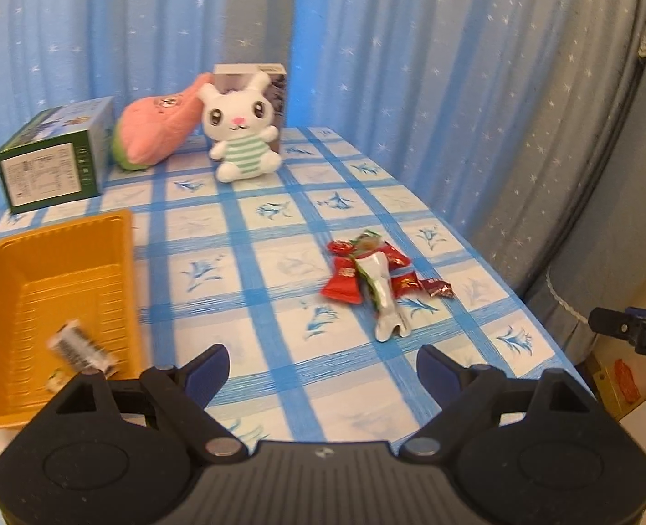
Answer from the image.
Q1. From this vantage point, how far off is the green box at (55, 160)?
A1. The depth is 0.421 m.

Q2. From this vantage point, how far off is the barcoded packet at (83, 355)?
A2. The depth is 0.265 m.

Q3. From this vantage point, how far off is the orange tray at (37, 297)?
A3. The depth is 0.323 m.

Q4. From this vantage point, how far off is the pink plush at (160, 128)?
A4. The depth is 0.537 m.

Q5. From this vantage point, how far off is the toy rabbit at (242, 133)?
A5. The depth is 0.531 m.

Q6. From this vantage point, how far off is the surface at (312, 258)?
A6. The depth is 0.458 m.

